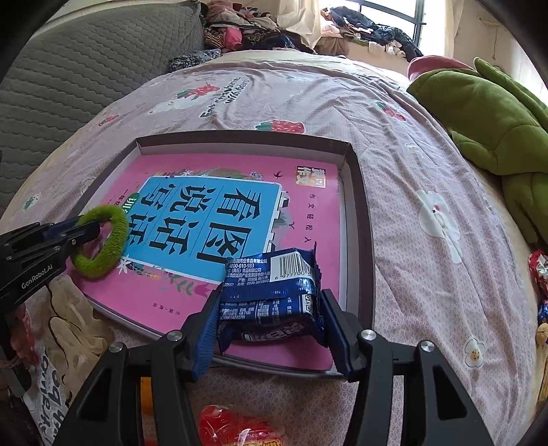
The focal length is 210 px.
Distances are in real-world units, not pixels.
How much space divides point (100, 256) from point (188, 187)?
0.12 metres

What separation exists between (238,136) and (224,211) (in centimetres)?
10.6

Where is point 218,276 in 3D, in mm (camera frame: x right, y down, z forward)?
(-39, 27, 150)

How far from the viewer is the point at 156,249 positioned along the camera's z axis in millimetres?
163

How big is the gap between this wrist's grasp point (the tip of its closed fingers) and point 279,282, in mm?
28

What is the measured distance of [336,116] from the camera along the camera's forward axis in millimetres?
310

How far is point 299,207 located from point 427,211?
14.8 centimetres

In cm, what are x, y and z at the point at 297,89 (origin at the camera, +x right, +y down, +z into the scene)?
(5.9, -34.3, 38.6)

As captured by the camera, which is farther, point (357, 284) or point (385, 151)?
point (385, 151)

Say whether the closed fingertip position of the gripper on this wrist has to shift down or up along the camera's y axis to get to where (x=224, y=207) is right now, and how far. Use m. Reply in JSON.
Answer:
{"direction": "up", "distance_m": 0.066}

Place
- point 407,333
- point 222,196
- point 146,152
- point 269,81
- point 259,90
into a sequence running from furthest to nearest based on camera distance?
point 269,81
point 259,90
point 146,152
point 222,196
point 407,333

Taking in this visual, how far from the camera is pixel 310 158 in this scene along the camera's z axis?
0.23 meters

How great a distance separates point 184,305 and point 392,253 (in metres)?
0.17

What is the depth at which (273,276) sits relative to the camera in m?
0.11

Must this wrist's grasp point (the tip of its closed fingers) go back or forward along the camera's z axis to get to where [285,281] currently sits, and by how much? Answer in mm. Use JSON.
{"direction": "back", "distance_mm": 24}

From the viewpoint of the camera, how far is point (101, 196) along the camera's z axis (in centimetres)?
20.3

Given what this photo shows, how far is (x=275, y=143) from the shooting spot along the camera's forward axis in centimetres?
22.8

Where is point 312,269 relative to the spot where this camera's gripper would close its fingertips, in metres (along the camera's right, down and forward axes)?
(0.021, -0.020, -0.017)

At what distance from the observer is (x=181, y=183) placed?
0.697 ft

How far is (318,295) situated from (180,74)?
0.89 metres

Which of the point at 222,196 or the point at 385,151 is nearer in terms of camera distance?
the point at 222,196

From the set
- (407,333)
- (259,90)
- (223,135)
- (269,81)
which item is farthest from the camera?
(269,81)

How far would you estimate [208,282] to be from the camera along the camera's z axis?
0.15 m

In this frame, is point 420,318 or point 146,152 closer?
point 420,318

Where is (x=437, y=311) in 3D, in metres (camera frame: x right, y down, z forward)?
(0.135, 0.058, 0.124)

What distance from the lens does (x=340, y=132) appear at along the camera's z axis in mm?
279

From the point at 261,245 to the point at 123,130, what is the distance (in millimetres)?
415
